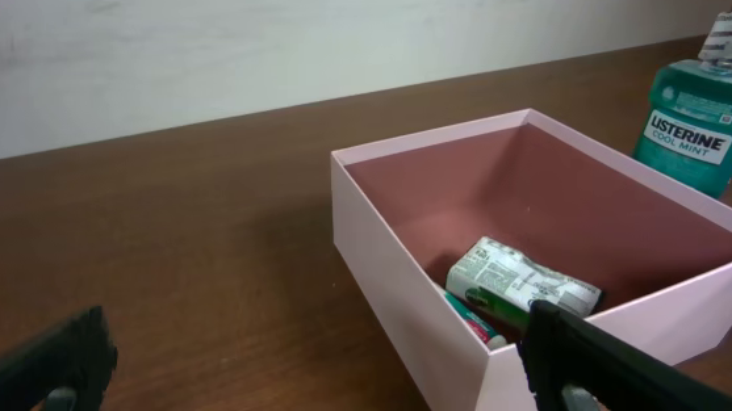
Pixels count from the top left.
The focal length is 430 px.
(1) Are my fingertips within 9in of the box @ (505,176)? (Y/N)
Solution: N
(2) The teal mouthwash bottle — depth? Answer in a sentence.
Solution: The teal mouthwash bottle sits about 13.1in away.
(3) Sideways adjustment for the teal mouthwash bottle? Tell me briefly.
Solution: 11.5in to the right or so.
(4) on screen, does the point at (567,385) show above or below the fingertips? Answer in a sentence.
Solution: In the image, the point at (567,385) is below the fingertips.
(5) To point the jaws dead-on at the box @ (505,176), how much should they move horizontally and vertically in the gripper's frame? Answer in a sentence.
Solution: It's 6.9in to the right and 4.2in down.
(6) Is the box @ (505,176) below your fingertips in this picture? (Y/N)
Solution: N.
